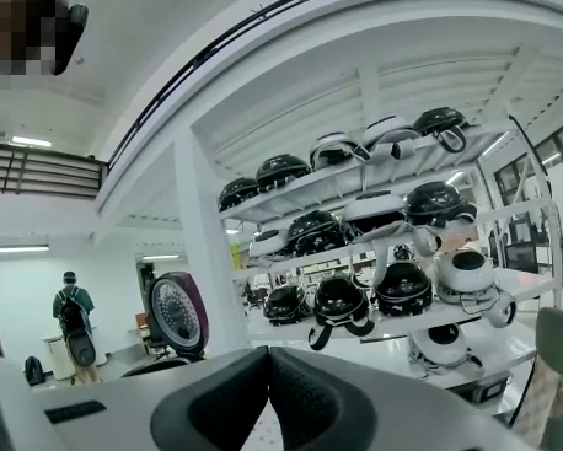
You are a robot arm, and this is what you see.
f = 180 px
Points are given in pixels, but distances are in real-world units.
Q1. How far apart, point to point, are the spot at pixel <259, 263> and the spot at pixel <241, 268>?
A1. 0.7 ft

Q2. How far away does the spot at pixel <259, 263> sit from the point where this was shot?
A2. 3.5 ft

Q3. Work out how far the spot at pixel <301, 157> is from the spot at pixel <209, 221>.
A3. 6.7 ft

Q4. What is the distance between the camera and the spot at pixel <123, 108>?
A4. 9.6 ft

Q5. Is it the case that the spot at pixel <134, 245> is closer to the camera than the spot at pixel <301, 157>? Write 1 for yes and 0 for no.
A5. 0

